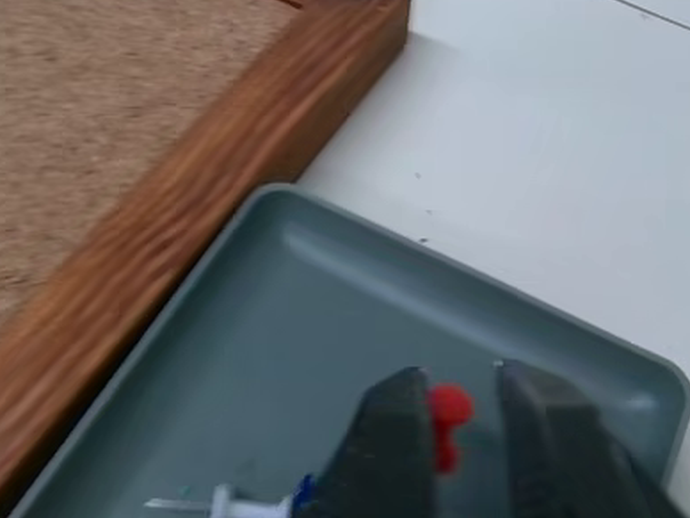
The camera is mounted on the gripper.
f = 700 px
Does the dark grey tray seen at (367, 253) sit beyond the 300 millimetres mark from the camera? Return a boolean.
false
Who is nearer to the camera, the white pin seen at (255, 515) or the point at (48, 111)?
Depth-wise, of the white pin seen at (255, 515) and the point at (48, 111), the nearer is the white pin seen at (255, 515).
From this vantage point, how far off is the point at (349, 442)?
The point at (349, 442) appears at a camera distance of 79 millimetres.
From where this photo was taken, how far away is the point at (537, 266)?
The depth of the point at (537, 266) is 148 millimetres.
